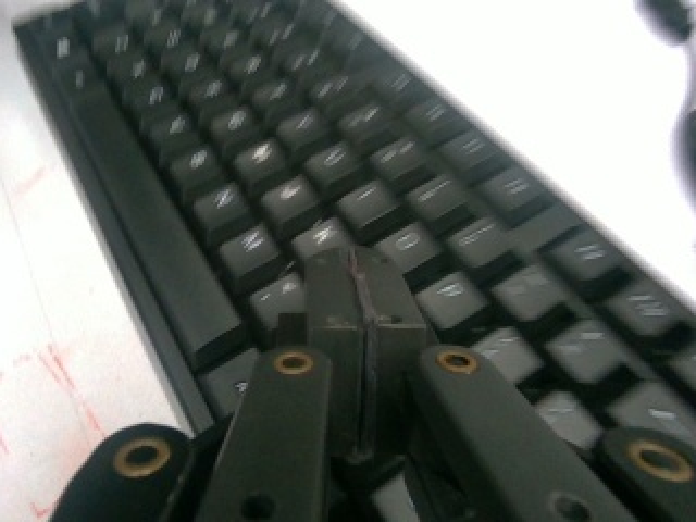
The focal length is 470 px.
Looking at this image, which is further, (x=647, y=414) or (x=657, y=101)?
(x=657, y=101)

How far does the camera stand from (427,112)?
0.165 metres

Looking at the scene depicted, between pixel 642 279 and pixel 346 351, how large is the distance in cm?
9.8

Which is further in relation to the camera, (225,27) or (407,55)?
(407,55)

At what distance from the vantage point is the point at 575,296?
134 millimetres

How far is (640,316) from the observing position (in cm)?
12.8

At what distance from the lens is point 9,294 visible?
0.143 m

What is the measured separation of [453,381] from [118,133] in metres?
0.145

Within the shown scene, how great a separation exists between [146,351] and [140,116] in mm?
84

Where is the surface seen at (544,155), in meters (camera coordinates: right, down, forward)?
(0.075, -0.040, 0.188)

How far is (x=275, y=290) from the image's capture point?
127 mm

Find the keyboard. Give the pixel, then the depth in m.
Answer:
(279, 164), 0.150 m

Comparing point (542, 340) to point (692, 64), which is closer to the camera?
point (542, 340)

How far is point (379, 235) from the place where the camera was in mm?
140

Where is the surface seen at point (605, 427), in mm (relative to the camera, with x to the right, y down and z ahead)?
(59, 39, 115)

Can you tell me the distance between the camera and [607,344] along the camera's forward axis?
12.3 centimetres

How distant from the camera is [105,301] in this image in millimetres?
144
